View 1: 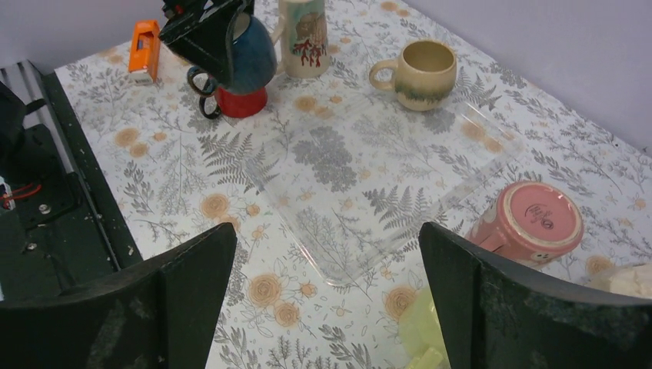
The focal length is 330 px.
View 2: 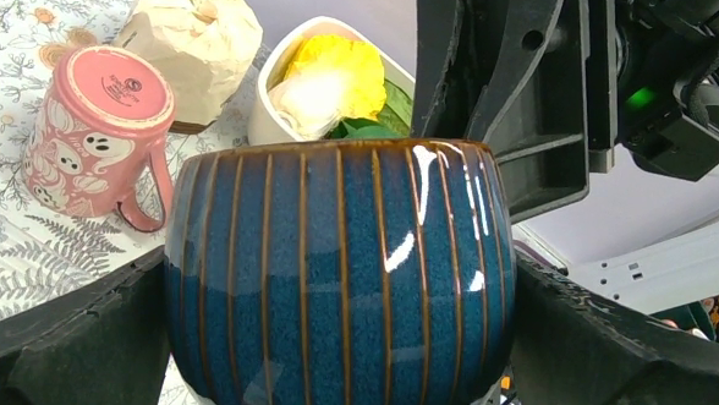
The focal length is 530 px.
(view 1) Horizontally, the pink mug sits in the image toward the right.
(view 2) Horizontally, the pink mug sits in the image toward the left.
